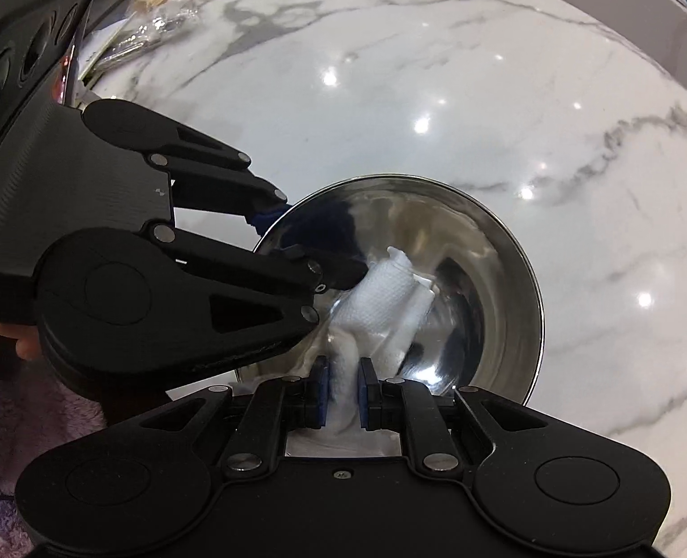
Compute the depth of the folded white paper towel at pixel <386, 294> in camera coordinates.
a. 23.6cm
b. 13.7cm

b. 13.7cm

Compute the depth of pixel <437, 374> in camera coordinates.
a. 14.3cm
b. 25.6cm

a. 14.3cm

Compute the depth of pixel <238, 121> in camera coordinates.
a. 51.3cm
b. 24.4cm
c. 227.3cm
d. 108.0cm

b. 24.4cm

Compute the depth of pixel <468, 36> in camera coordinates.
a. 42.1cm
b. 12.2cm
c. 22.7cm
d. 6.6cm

c. 22.7cm

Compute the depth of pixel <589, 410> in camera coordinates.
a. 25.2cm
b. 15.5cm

b. 15.5cm

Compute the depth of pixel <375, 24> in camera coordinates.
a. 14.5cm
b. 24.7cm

b. 24.7cm

